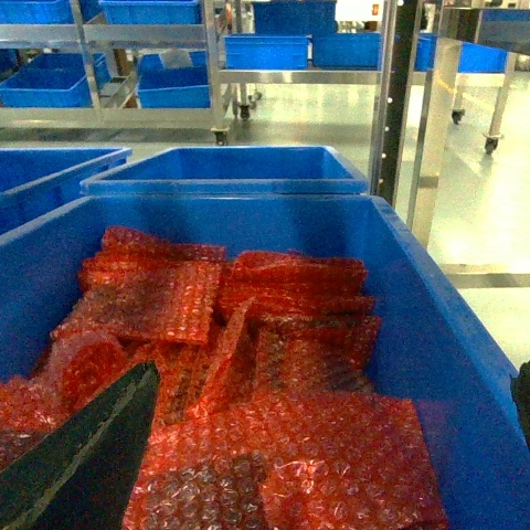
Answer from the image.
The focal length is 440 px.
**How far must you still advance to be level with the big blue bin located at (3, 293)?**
It's 0.215 meters.

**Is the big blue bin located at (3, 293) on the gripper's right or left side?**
My answer: left.

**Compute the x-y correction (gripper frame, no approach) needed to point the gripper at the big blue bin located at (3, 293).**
The gripper should go 0.241 meters left and 0.117 meters down.

